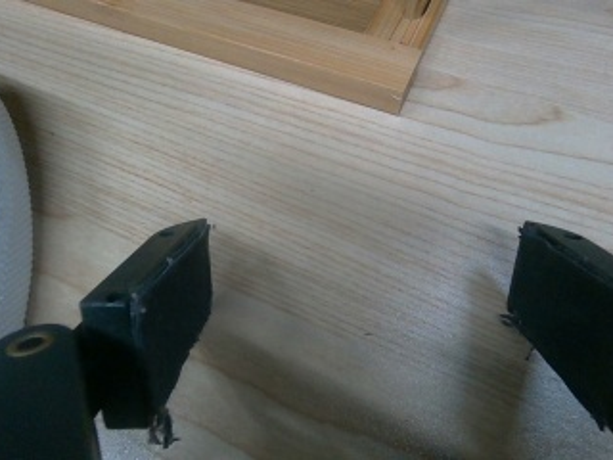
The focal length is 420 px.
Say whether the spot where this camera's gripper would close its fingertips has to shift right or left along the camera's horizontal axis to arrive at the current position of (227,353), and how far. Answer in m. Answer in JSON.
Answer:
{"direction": "left", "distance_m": 0.031}

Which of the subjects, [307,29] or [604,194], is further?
[307,29]

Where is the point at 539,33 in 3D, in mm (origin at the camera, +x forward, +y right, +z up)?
(150, 86, 73)

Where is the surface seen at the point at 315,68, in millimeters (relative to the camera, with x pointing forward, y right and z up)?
(133, 3, 52)

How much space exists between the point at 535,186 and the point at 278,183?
75 mm

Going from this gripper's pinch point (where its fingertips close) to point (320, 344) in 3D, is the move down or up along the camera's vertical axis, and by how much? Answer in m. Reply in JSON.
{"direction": "down", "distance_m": 0.021}

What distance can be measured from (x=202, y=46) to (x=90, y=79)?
0.04 metres

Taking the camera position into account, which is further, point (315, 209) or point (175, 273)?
point (315, 209)

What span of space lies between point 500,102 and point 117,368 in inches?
5.21

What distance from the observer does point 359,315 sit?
0.338ft

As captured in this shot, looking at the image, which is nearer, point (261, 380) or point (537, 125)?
point (261, 380)

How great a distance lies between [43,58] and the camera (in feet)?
0.49

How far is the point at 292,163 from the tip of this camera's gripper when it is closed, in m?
0.03

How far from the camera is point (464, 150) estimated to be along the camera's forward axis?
12.6cm

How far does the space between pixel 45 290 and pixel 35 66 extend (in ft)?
0.29

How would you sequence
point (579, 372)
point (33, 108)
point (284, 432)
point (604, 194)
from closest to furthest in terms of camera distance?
point (579, 372) < point (284, 432) < point (604, 194) < point (33, 108)

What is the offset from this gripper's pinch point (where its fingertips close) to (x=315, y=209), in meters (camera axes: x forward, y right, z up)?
(0.006, -0.010, 0.012)

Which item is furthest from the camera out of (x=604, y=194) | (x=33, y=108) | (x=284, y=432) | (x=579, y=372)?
(x=33, y=108)

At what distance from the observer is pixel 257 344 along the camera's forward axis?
3.97 inches

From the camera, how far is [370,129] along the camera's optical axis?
0.13 m

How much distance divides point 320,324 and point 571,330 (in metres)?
0.05

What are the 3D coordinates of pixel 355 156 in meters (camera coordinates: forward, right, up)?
(0.126, 0.015, 0.022)

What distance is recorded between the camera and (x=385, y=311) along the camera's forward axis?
103mm

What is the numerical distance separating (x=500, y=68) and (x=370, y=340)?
106 millimetres

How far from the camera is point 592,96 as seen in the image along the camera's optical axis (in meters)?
0.14

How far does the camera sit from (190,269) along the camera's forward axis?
0.265 feet

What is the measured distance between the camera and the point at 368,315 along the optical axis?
0.10m
